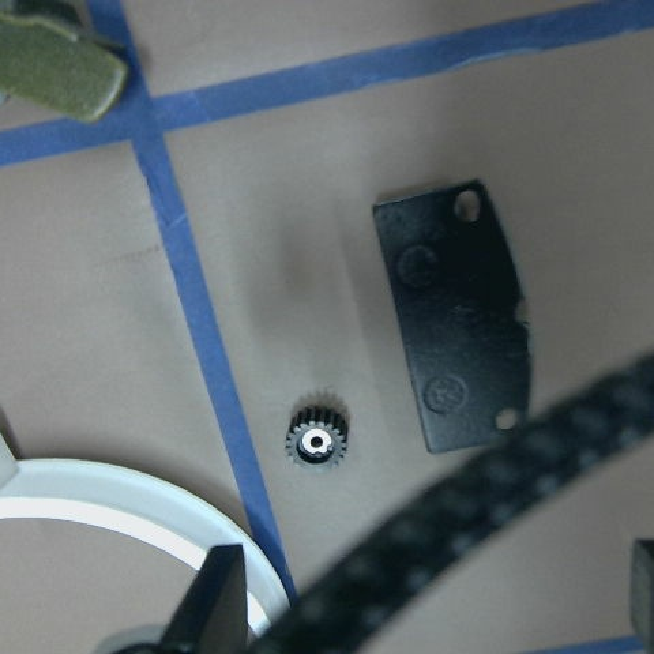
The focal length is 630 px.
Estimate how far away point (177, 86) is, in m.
0.187
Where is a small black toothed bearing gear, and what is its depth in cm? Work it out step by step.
Location: (316, 443)
Edges: (316, 406), (316, 469)
Size in pixels = 469 − 406 = 63 px
Actual size ≈ 2.2 cm
Depth = focal length × actual size ÷ size in pixels = 630 × 2.2 ÷ 63 = 22.0 cm
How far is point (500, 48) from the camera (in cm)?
18.4
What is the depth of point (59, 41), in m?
0.160
